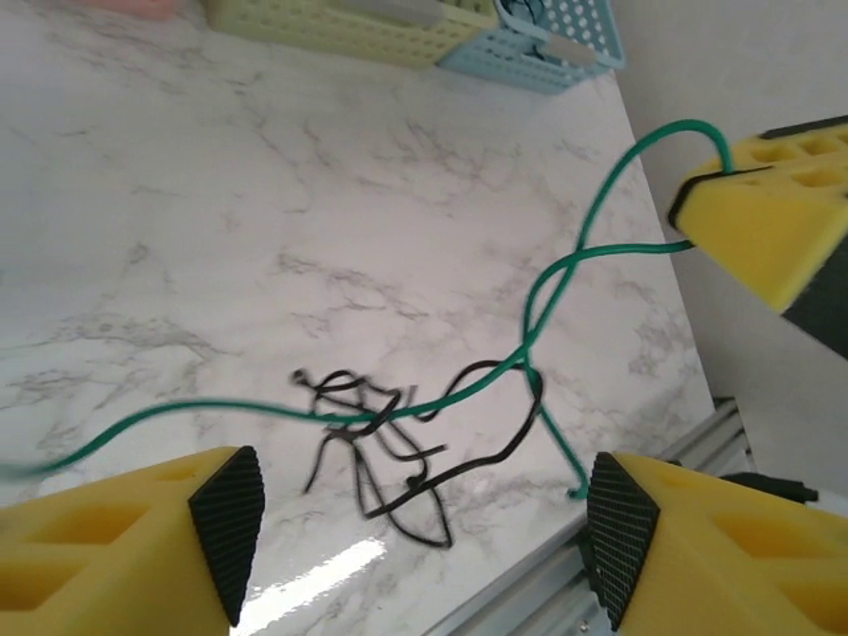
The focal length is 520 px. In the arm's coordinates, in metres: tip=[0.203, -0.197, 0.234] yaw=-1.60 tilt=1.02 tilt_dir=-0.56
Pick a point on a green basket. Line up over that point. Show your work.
Green basket: pixel (322, 25)
Spot straight below the gripper: (151, 476)
Error right in the image ≈ 0.051 m
Error up in the image ≈ 0.298 m
Image right, in the arm's axes = (cos(yaw), sin(yaw)) = (cos(-1.60), sin(-1.60)) = (-0.029, -1.000)
Image up, in the arm's axes = (-sin(yaw), cos(yaw)) = (1.000, -0.029)
Move = error right * image right + error up * image up = 0.051 * (-0.029, -1.000) + 0.298 * (1.000, -0.029) = (0.297, -0.060) m
New position = tip + move = (0.203, -0.197) + (0.297, -0.060) = (0.500, -0.257) m
Length of the move = sqrt(0.297^2 + (-0.060)^2) = 0.303 m
Lined up before moving (within 0.02 m)? 0.303 >= 0.02, so no
